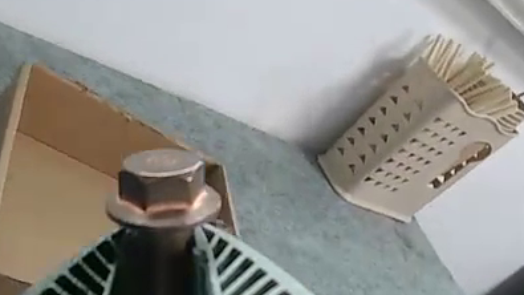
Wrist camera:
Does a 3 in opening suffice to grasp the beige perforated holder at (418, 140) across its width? No.
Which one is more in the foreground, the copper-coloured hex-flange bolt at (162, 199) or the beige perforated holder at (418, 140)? The copper-coloured hex-flange bolt.
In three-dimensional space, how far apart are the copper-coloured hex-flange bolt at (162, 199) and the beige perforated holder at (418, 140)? Approximately 554 mm.
